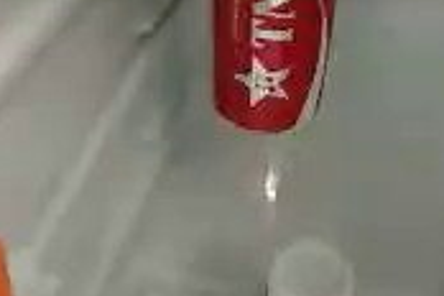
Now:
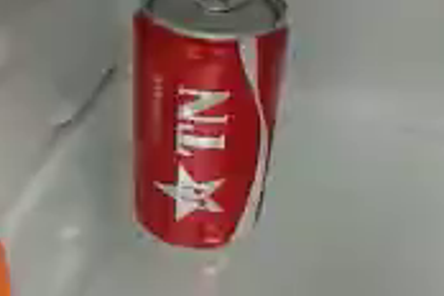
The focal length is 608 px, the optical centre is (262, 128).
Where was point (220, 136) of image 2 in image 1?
[288, 30]
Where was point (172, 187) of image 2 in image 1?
[247, 76]
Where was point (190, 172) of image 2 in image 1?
[262, 62]
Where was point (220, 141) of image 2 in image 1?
[288, 34]
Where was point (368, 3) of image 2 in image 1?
out of view
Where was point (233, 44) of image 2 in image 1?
out of view
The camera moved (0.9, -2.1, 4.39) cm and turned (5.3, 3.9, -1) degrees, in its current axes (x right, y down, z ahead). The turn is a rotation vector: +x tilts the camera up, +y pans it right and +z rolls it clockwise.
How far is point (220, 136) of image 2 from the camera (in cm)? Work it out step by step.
Same point in image 1: (288, 30)
Lens distortion: small
Corrected for the turn = (288, 30) rotated by (-5.3, -3.9, 1) degrees = (248, 87)
Parallax in y = 87 - 136 = -49 px
Pixels from centre = 87 - 128 = -41 px
Depth = (focal length * move down - pixels from centre * move ahead) / parallax = (608 * (-2.1) - (-41) * 4.39) / (-49) = (-1276.8 - (-179.99)) / (-49) = -1096.81 / (-49) = 22.4 cm
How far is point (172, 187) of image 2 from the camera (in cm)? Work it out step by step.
Same point in image 1: (247, 76)
Lens distortion: small
Corrected for the turn = (247, 76) rotated by (-5.3, -3.9, 1) degrees = (206, 132)
Parallax in y = 132 - 187 = -55 px
Pixels from centre = 132 - 128 = 4 px
Depth = (focal length * move down - pixels from centre * move ahead) / parallax = (608 * (-2.1) - 4 * 4.39) / (-55) = (-1276.8 - 17.56) / (-55) = -1294.36 / (-55) = 23.5 cm
